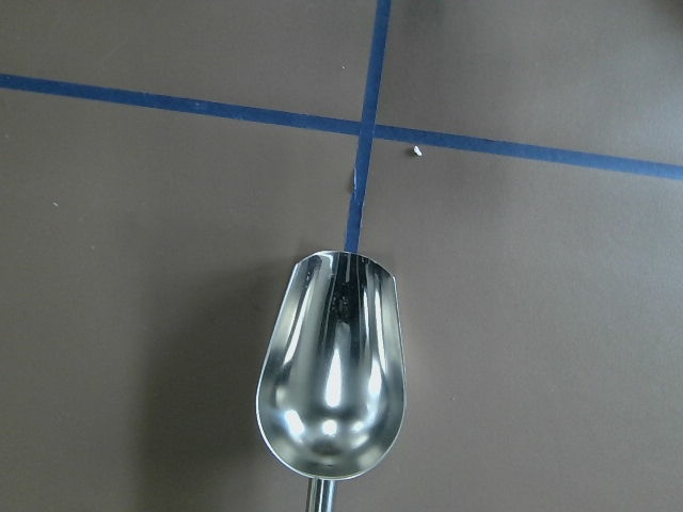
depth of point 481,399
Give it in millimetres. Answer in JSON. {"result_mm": 364}
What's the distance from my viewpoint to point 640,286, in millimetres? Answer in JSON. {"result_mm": 365}
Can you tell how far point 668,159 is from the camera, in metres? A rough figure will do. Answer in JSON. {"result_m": 0.36}
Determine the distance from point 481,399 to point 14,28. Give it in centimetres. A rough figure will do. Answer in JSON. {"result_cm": 43}
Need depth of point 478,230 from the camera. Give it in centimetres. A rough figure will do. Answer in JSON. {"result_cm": 36}
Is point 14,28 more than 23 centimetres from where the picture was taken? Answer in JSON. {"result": true}
